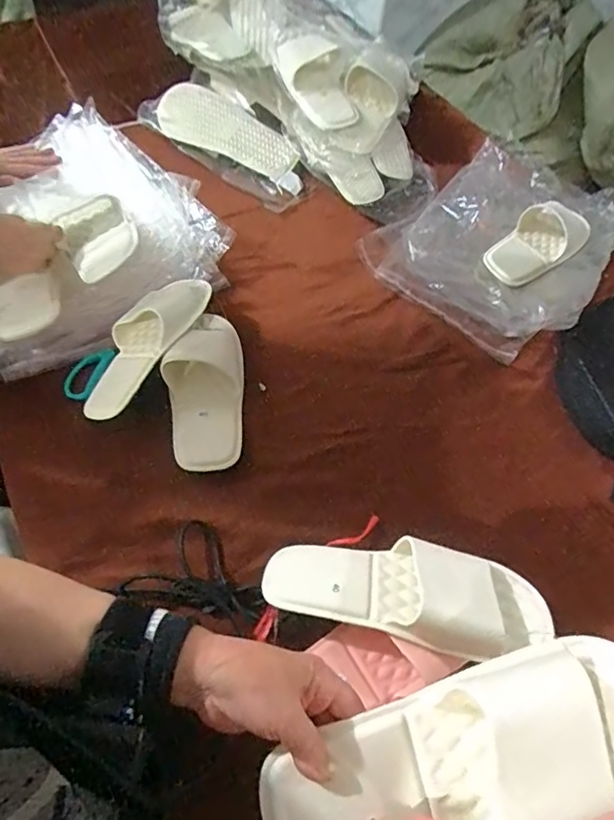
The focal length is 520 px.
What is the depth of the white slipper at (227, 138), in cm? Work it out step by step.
Opposite edges: (160, 101), (298, 159)
Actual size across the line of sight ≈ 26.0 cm
Size in pixels = √((298 - 160)² + (159 - 101)²) = 150 px
Depth = focal length · actual size / size in pixels = 520 · 26.0 / 150 = 90.1 cm
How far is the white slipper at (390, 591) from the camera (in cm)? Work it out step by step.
Opposite edges: (268, 559), (554, 637)
Actual size across the line of sight ≈ 29.5 cm
Size in pixels = √((554 - 268)² + (637 - 559)²) = 296 px
Depth = focal length · actual size / size in pixels = 520 · 29.5 / 296 = 51.8 cm
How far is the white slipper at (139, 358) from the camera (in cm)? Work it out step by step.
Opposite edges: (200, 279), (86, 418)
Actual size across the line of sight ≈ 23.3 cm
Size in pixels = √((200 - 86)² + (418 - 279)²) = 180 px
Depth = focal length · actual size / size in pixels = 520 · 23.3 / 180 = 67.3 cm
